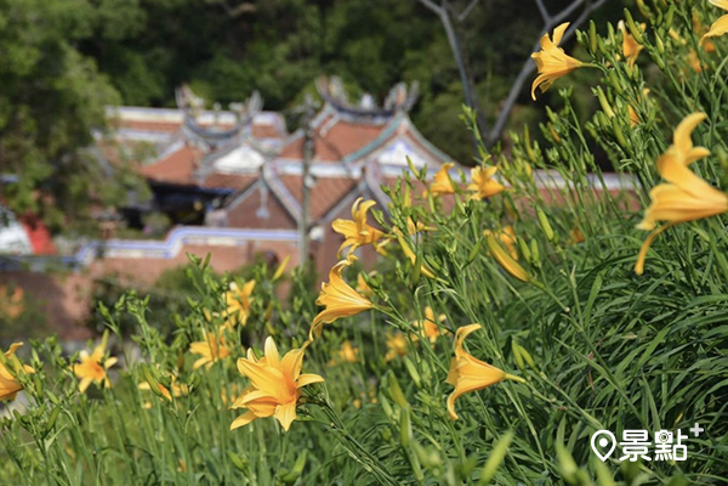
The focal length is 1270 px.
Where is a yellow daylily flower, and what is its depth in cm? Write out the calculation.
Position in the image: (680, 188)
Edges: (641, 273), (704, 114)
Apparent size = √((704 - 641)² + (273 - 114)²) = 171 px
True size ≈ 14.0 cm
Distance from the camera = focal length × true size / apparent size = 1270 × 14.0 / 171 = 104.0 cm
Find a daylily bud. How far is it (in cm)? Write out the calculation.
Position in the image: (506, 260)
Edges: (485, 236), (527, 281)
Apparent size = √((527 - 485)² + (281 - 236)²) = 62 px
True size ≈ 6.0 cm
Distance from the camera = focal length × true size / apparent size = 1270 × 6.0 / 62 = 122.9 cm
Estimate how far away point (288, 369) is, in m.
1.279
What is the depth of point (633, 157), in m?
1.404
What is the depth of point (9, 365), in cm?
146.6
